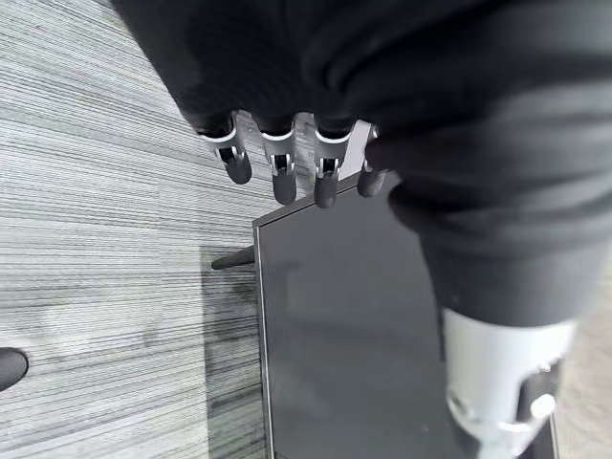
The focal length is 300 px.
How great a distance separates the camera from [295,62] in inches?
2.59

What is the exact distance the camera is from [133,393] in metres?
0.59

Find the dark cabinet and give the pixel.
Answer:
(345,335)

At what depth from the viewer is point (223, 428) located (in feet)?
2.28

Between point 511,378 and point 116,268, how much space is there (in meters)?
0.69

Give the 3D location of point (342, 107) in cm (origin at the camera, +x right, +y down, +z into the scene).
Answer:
(0.7, -3.5, 7.5)

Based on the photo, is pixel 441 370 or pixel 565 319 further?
pixel 441 370

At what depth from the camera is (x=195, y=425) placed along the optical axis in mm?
655

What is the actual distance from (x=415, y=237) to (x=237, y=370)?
59.3 centimetres

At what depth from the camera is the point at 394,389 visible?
13.94 inches

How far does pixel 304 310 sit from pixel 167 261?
372 mm

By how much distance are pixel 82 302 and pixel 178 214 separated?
254mm

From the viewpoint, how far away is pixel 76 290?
0.56 m

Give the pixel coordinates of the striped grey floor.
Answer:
[85,239]

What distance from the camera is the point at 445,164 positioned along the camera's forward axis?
2.41 inches

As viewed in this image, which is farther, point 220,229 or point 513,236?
point 220,229

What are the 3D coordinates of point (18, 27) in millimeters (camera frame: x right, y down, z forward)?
(-557, -418, 548)

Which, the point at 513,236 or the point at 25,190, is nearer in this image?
the point at 513,236

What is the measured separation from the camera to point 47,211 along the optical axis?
546 mm
